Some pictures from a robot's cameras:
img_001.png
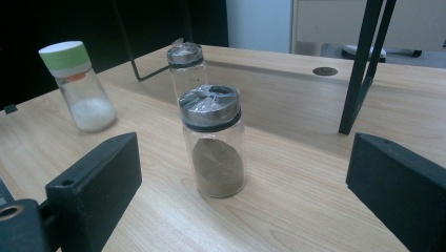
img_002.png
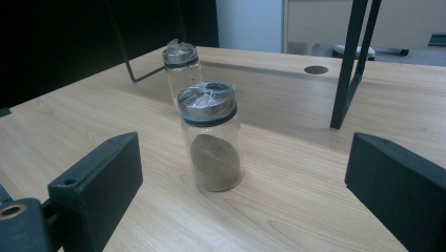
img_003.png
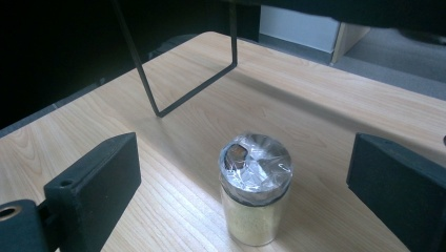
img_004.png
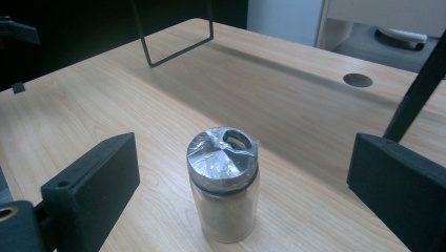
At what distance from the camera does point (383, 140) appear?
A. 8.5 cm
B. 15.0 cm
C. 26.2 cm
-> A
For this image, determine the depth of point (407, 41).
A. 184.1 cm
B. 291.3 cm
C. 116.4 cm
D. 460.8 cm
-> A
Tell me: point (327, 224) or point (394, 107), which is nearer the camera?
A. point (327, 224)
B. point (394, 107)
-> A
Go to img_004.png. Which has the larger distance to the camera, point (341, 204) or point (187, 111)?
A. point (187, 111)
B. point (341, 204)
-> A
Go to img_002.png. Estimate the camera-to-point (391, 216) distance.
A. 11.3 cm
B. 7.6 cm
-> B
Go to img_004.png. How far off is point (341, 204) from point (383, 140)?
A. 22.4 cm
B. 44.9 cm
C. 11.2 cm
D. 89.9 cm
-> A
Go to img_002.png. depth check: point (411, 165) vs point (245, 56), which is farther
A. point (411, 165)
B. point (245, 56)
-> B
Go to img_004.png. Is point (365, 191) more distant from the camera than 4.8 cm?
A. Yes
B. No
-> A
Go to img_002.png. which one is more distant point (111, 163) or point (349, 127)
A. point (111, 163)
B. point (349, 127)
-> B
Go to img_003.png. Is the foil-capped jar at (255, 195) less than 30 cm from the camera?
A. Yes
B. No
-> A
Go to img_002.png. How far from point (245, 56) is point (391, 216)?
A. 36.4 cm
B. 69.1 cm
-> B
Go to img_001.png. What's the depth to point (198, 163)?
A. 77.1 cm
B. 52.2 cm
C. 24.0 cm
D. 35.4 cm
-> C
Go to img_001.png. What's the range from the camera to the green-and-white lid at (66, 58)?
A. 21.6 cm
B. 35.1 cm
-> B
